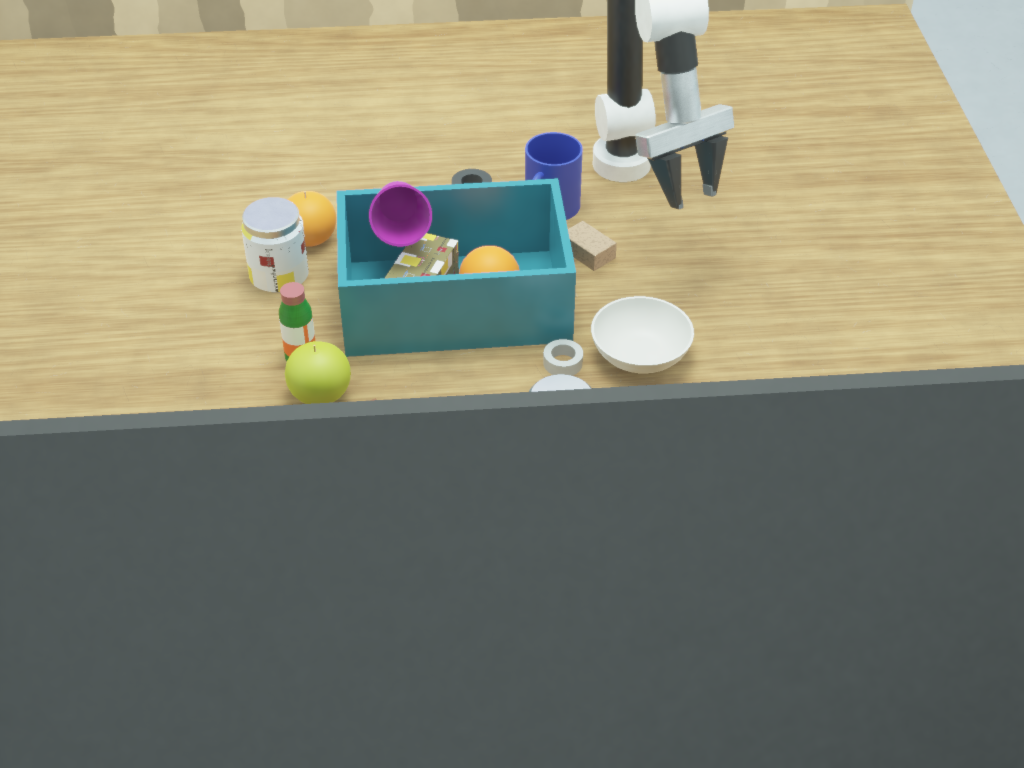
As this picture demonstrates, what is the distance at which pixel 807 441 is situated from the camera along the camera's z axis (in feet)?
4.767

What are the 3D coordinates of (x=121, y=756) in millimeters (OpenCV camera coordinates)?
(-461, 439, 1741)

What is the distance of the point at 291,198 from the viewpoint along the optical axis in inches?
81.09

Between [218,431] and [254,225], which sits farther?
[254,225]

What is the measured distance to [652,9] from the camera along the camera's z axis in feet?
5.835

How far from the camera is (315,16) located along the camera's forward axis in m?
2.503

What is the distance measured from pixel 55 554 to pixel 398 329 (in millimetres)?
578

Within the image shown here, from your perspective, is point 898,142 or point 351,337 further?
point 898,142

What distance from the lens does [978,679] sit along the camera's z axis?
177.3 cm

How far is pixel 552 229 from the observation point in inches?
79.42

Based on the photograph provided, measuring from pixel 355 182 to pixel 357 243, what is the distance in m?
0.195

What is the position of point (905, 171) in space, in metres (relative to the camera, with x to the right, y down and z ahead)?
(0.593, -0.320, 2.222)

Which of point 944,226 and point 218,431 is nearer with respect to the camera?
point 218,431

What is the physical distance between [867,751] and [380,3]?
1.441m

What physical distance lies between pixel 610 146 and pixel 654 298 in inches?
13.41

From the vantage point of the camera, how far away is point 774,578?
1602mm

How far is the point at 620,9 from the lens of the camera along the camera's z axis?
2050 mm
